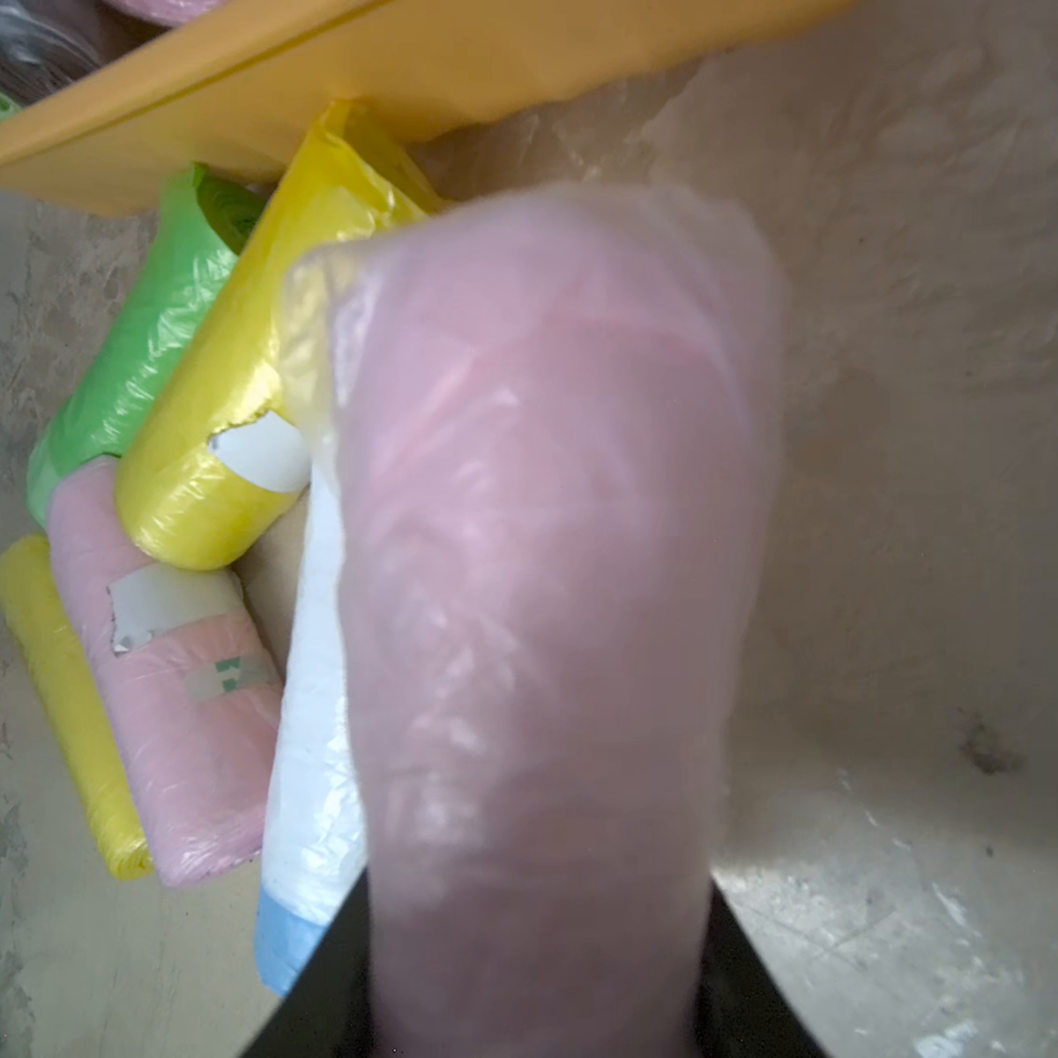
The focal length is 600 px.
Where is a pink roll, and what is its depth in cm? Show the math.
Pixel: (182, 666)
Endpoints: (106, 457), (247, 860)
Size in pixels = sqrt((247 - 106)^2 + (860 - 457)^2) = 427 px
Actual size ≈ 13.7 cm
Depth = focal length * actual size / size in pixels = 600 * 13.7 / 427 = 19.3 cm
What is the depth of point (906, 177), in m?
0.119
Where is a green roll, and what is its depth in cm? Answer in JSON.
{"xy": [212, 211], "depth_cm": 17.9}
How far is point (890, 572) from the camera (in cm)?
12.2
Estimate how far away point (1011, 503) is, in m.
0.112
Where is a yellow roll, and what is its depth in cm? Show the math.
Pixel: (36, 619)
Endpoints: (13, 545), (128, 878)
Size in pixels = sqrt((128 - 13)^2 + (878 - 545)^2) = 352 px
Actual size ≈ 13.2 cm
Depth = focal length * actual size / size in pixels = 600 * 13.2 / 352 = 22.5 cm
